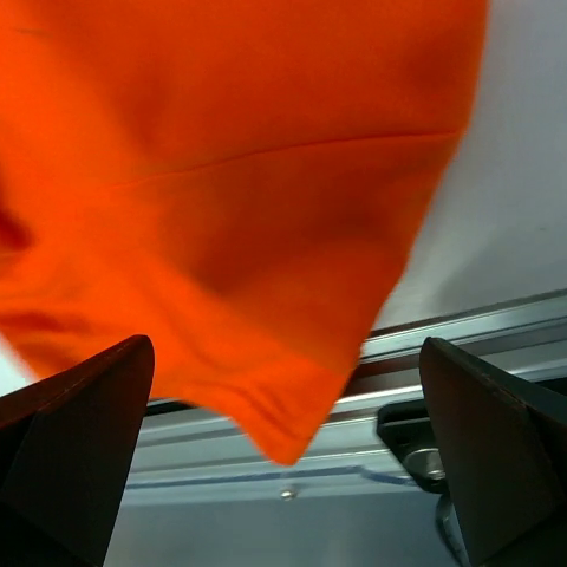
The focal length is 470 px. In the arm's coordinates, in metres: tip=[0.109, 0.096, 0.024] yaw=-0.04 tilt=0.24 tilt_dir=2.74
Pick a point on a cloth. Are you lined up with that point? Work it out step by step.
Cloth: pixel (199, 176)
Spot straight below the gripper: (284, 318)
Error right in the picture ≈ -0.026 m
Error up in the picture ≈ 0.048 m
Picture right, in the arm's axes = (cos(yaw), sin(yaw)) = (cos(-0.04), sin(-0.04)) = (0.999, -0.040)
Picture up, in the arm's axes = (-sin(yaw), cos(yaw)) = (0.040, 0.999)
Move = error right · picture right + error up · picture up = -0.026 · (0.999, -0.040) + 0.048 · (0.040, 0.999) = (-0.024, 0.049) m
New position = tip + move = (0.109, 0.096) + (-0.024, 0.049) = (0.085, 0.145) m
Distance to move = √((-0.024)² + 0.049²) = 0.055 m
Lined up (within 0.02 m)? 0.055 ≥ 0.02, so no
